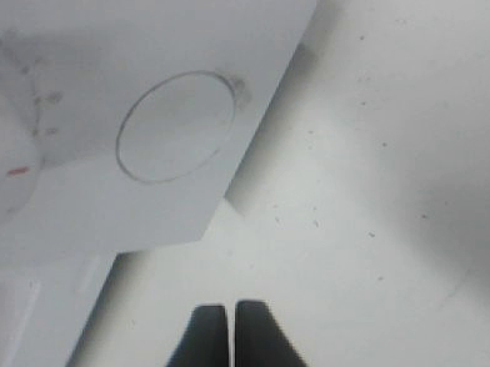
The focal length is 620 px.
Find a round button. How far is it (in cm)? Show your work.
Position in the image: (179, 126)
Opposite edges: (119, 161), (232, 93)
Size in the image = √((232 − 119)² + (161 − 93)²) = 132 px
Physical size ≈ 3.5 cm
Depth = focal length × physical size ÷ size in the image = 620 × 3.5 ÷ 132 = 16.4 cm
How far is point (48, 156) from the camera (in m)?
0.145
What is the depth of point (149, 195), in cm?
17.3
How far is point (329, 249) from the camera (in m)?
0.183
